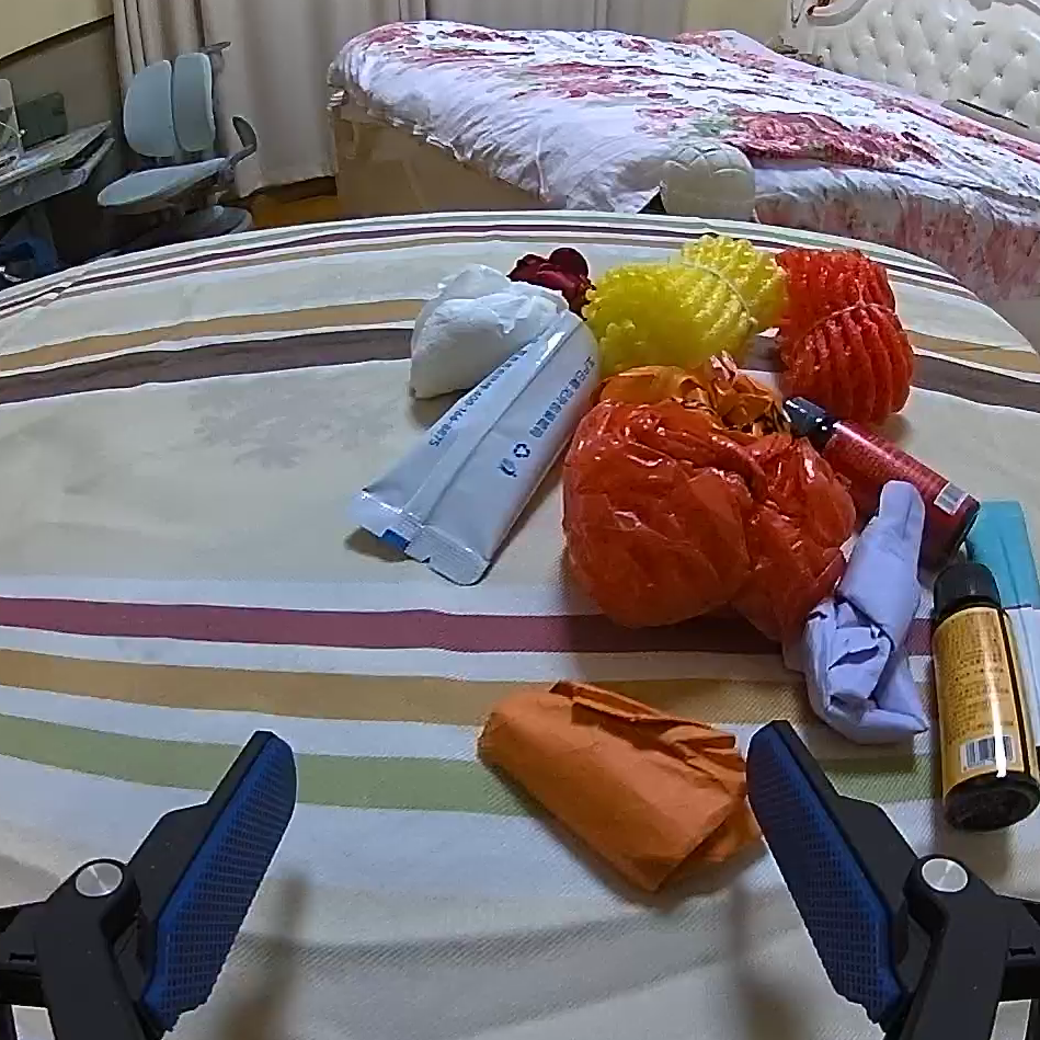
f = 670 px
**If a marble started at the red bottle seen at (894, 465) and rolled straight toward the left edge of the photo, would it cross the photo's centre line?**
yes

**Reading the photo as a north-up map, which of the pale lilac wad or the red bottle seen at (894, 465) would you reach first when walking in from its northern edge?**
the red bottle

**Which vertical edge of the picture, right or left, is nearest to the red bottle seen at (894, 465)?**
right

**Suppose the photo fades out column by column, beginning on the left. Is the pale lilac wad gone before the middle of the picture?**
no

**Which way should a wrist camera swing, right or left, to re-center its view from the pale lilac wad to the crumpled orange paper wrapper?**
left

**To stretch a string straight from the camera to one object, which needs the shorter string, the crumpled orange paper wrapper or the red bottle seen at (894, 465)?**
the crumpled orange paper wrapper

